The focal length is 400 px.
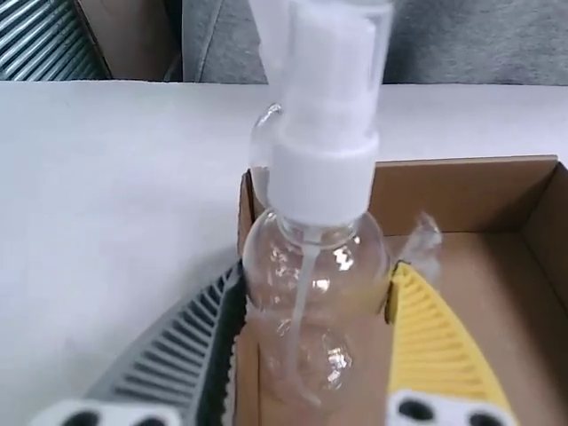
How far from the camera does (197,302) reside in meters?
0.108

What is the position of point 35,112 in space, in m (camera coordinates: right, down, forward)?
(-0.215, -0.087, 0.345)

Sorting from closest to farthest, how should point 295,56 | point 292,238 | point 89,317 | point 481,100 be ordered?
1. point 295,56
2. point 292,238
3. point 89,317
4. point 481,100

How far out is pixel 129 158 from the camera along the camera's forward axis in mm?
298

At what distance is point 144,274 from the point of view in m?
0.222

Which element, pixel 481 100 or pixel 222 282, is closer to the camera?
pixel 222 282

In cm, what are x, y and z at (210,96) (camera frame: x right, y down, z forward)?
(-6.9, -10.9, 37.1)

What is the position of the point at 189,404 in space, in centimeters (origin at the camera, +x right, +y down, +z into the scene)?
(-1.9, 3.7, 7.9)

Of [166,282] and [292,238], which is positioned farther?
[166,282]

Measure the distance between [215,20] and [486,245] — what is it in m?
0.267

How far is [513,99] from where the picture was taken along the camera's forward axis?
1.210 ft

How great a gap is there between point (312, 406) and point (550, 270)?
158mm

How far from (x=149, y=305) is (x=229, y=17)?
9.42 inches

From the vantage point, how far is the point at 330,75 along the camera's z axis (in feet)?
0.264

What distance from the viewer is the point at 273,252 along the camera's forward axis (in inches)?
4.62

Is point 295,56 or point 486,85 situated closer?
point 295,56

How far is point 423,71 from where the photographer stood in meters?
0.379

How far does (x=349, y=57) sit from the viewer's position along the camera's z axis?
78 mm

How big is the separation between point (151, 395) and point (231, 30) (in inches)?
12.55

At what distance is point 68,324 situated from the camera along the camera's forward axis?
0.656ft

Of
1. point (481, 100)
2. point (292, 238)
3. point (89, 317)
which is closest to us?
point (292, 238)

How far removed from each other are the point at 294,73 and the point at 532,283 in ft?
0.680

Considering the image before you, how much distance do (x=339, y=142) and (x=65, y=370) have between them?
17.0 cm
